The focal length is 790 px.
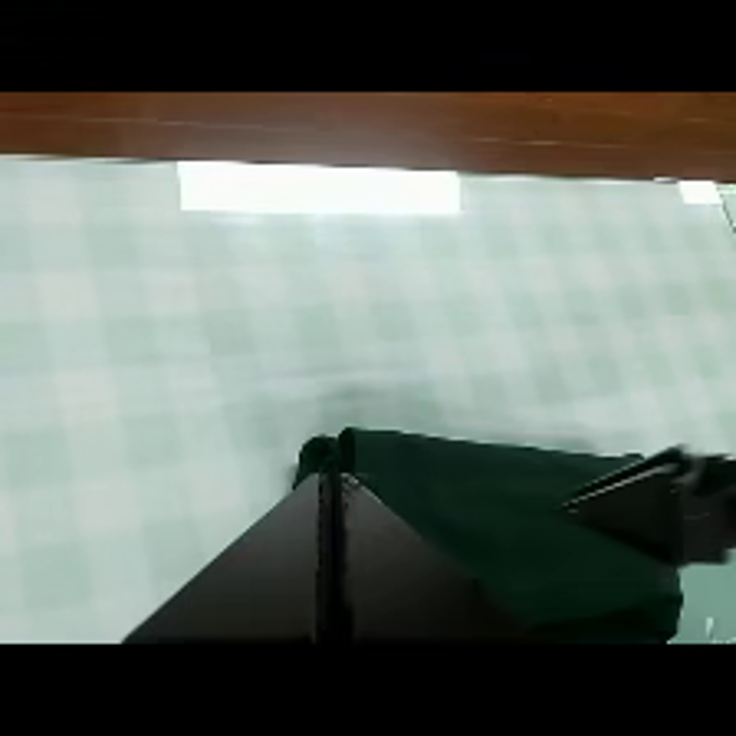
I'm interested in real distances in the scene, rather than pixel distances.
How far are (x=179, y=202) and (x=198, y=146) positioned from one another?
0.203ft

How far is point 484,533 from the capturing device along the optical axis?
0.607 m

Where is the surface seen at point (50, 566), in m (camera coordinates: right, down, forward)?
(-0.182, 0.116, 0.492)

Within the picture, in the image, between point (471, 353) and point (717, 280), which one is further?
point (717, 280)

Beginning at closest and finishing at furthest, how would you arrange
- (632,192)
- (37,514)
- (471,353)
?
(37,514)
(471,353)
(632,192)

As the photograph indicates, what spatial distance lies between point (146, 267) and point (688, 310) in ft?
1.961

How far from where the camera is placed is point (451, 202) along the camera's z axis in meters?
0.774

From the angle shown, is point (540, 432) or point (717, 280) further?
point (717, 280)

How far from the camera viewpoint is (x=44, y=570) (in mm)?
490

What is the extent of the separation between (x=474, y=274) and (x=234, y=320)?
254 millimetres

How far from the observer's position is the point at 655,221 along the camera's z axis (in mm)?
909

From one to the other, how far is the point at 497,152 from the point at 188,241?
380 mm

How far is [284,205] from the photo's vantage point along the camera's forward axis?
26.85 inches

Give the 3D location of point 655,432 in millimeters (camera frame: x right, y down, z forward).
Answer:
(308, 51, 776)

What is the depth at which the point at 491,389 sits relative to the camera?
0.704 meters

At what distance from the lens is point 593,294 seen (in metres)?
0.813

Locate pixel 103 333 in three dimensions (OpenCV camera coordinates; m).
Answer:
(-0.171, -0.034, 0.565)

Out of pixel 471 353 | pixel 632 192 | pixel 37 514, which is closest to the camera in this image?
pixel 37 514

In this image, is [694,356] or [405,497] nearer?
[405,497]

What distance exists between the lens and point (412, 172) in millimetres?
765

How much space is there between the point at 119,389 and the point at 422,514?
23.8 cm

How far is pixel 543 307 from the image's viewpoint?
774mm

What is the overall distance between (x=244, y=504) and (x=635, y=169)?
65.0 cm
